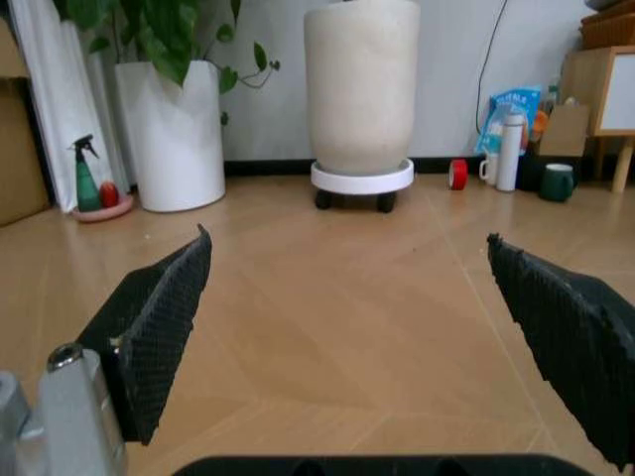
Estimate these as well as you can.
(1) depth from camera for point (498, 143)
Solution: 133 cm.
(2) Would point (488, 156) be more than 70 cm from the camera in this shot?
Solution: Yes.
(3) how far away is point (147, 49) from the camera in this shot
Solution: 104 cm.
(4) what depth is point (194, 98) at
Solution: 120 cm.
(5) Verify: point (371, 321) has smaller depth from the camera than point (397, 87).
Solution: Yes.
(6) In the actual world, point (147, 49) is how far from point (498, 143)?
Solution: 135 cm.
(7) Roughly how far is point (371, 321) from point (397, 87) in the actual scene?
Solution: 66 cm.
(8) what depth is point (522, 59) at
Solution: 140 cm.
